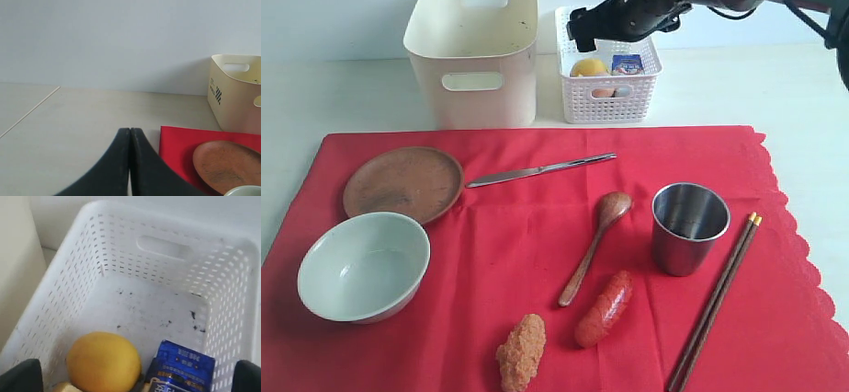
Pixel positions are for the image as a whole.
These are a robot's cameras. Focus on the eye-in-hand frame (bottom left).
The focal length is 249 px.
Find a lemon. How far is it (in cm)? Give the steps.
Pixel: (103, 365)
Opposite edges: (73, 345), (134, 384)
Size in the image = √((134 − 73)² + (384 − 345)²) = 72 px
Real size ≈ 5.8 cm
Distance = focal length × real size / size in the image = 249 × 5.8 / 72 = 20.1 cm
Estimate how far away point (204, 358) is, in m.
0.195
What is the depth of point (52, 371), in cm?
22.4
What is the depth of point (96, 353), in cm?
18.7
